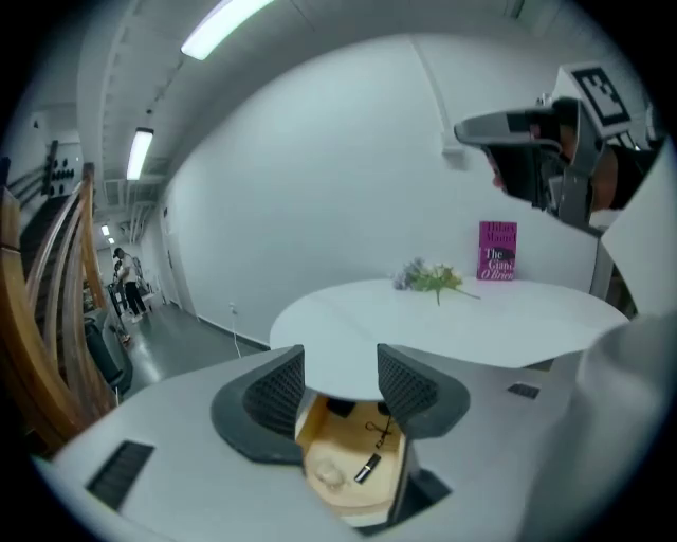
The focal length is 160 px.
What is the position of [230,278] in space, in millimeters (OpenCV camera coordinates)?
(-948, 81, 1245)

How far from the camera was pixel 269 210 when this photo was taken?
91.0 centimetres

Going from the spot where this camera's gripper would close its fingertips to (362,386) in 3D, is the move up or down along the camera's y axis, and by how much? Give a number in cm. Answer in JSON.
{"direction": "down", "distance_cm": 13.0}

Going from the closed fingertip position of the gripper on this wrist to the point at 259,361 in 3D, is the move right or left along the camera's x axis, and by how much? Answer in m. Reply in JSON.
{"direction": "left", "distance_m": 0.046}

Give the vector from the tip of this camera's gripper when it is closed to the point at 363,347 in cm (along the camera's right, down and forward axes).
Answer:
(4.5, 10.7, 19.5)

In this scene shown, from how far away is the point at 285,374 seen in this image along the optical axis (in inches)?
2.70

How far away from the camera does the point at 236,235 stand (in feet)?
3.555

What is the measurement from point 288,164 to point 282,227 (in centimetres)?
36.6

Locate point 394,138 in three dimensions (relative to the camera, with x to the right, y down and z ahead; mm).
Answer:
(252, -589, 568)

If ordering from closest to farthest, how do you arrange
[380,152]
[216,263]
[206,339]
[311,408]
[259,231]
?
[311,408] < [380,152] < [259,231] < [216,263] < [206,339]

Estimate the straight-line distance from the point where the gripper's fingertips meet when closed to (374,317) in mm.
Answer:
328

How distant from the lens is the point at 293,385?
0.076 metres

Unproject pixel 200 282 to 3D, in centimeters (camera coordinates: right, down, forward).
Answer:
(-162.5, 14.7, 153.8)

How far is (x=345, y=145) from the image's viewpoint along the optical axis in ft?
2.148

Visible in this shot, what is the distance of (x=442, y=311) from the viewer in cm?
38.4

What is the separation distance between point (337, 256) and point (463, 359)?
675 millimetres

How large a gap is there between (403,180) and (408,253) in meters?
0.325

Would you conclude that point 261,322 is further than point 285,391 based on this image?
Yes

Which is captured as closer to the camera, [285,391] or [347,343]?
[285,391]

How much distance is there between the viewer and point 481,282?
0.515 meters

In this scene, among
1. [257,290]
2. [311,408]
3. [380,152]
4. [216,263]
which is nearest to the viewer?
[311,408]

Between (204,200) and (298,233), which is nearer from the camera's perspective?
(298,233)

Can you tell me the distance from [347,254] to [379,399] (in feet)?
2.155

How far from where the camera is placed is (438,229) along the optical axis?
23.84 inches

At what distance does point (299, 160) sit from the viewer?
75.7 centimetres

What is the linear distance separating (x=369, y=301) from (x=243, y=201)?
107.6 centimetres

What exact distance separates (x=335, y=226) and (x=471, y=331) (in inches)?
26.97
